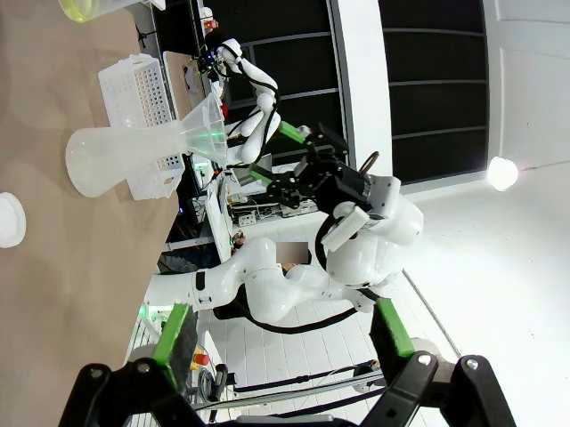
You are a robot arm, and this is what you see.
Does the spot at column 517, row 372 lie beyond 4.7 m of the camera?

No

Depth-wise, which is further back, the spot at column 451, row 52 or the spot at column 426, row 154?

The spot at column 426, row 154

How far back from the lens is the spot at column 556, row 193?

Approximately 3.66 m

Which object, the spot at column 388, row 156 or the spot at column 357, row 342, has more distance to the camera?

The spot at column 388, row 156

Can you tell how far the spot at column 539, row 361 is from the camera?

Approximately 2.04 m

Distance between the spot at column 517, row 372 and the spot at column 451, row 52 please

Approximately 4.56 m

In the actual world, the spot at column 556, row 193 is how far from the spot at column 388, row 156?

Approximately 2.85 m

